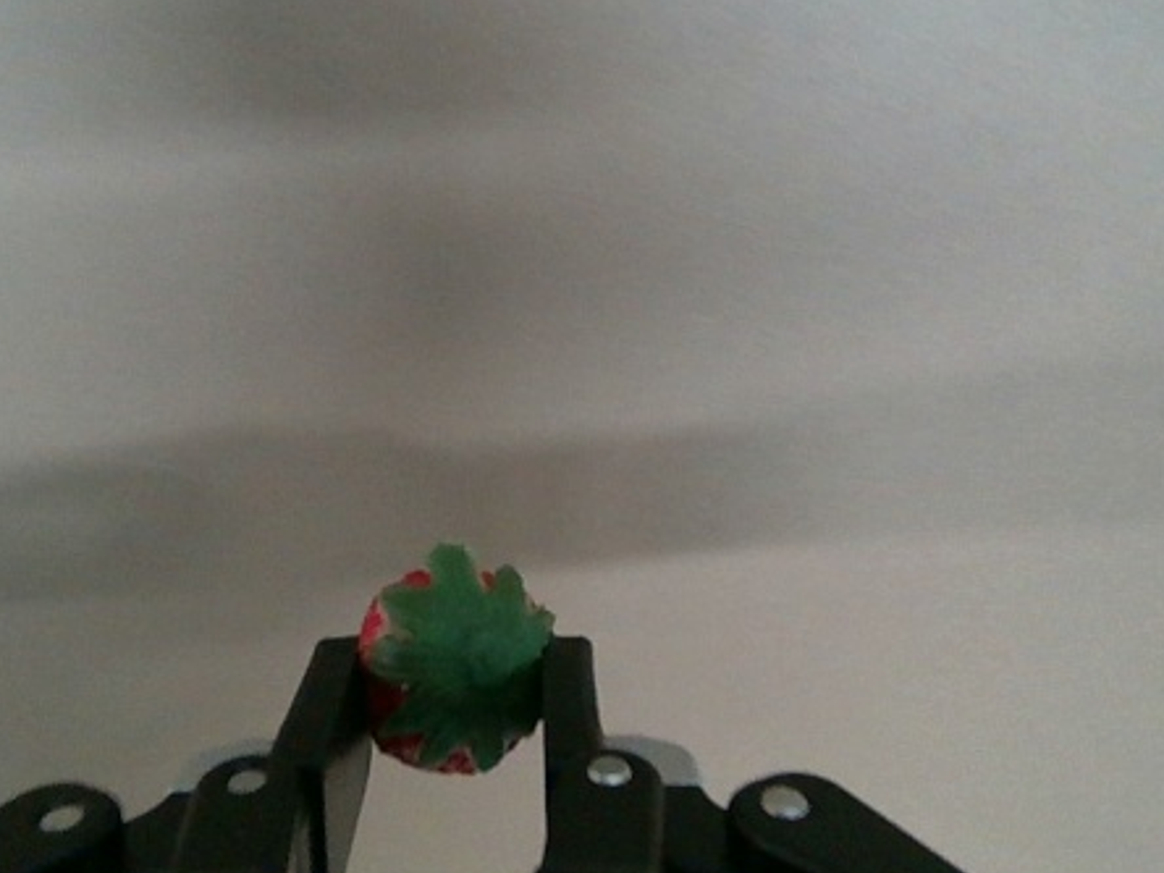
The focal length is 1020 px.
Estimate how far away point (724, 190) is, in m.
0.18
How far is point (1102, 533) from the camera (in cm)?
20.8
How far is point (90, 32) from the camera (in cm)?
17.5
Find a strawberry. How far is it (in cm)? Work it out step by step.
Location: (452, 677)
Edge pixels: (432, 768), (470, 552)
Size in pixels = √((470 − 432)² + (768 − 552)²) = 219 px
True size ≈ 3.2 cm
Distance = focal length × true size / size in pixels = 1020 × 3.2 / 219 = 14.9 cm
